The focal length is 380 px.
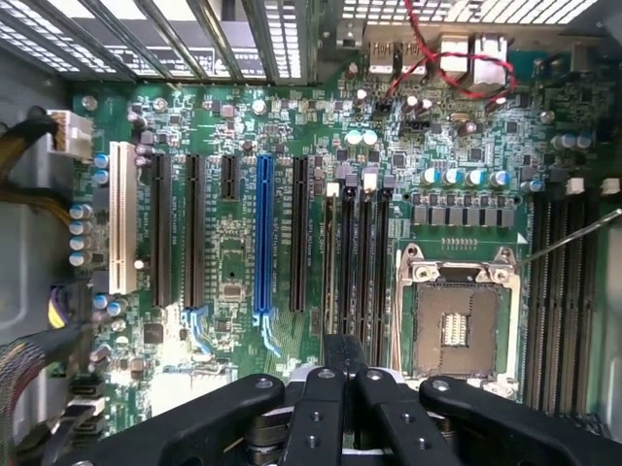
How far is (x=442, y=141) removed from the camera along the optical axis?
8.86 inches

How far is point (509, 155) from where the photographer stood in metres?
0.23

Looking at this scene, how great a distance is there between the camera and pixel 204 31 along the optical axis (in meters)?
0.16

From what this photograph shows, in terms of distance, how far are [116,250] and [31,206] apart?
0.156ft

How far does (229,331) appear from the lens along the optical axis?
0.23 meters

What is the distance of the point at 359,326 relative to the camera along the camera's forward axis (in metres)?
0.23

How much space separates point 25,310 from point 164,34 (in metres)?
0.16

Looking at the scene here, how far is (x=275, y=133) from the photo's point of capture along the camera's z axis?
8.80 inches

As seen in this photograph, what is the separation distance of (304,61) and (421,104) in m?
0.07

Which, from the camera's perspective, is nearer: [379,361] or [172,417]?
[172,417]

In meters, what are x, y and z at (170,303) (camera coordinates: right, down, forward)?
(-0.081, 0.038, 0.222)

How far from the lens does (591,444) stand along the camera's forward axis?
0.08m

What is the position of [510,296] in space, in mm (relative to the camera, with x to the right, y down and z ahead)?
(121, 36, 230)

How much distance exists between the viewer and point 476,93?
0.21 meters

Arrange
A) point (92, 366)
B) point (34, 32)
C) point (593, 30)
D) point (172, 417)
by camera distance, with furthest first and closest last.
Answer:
point (92, 366), point (593, 30), point (34, 32), point (172, 417)

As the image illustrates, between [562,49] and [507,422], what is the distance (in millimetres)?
212

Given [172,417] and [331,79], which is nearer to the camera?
[172,417]

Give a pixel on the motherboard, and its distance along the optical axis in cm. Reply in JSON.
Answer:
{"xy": [233, 263], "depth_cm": 22.8}
